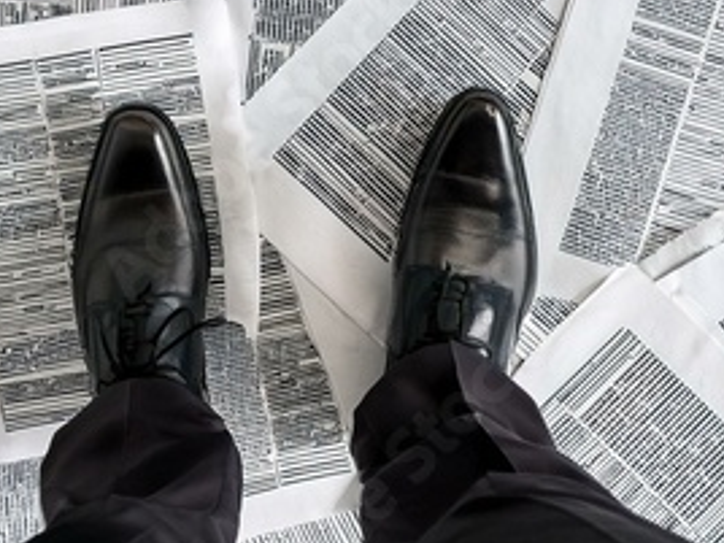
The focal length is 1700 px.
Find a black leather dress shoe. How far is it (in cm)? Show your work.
Position in the image: (141, 255)
Opposite edges: (139, 106), (144, 376)
Size in pixels = √((144 - 139)² + (376 - 106)²) = 270 px
Physical size ≈ 20.1 cm
Depth = focal length · physical size / size in pixels = 1700 · 20.1 / 270 = 126.6 cm
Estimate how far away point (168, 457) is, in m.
1.178
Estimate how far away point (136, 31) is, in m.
1.290
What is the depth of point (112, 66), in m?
1.292
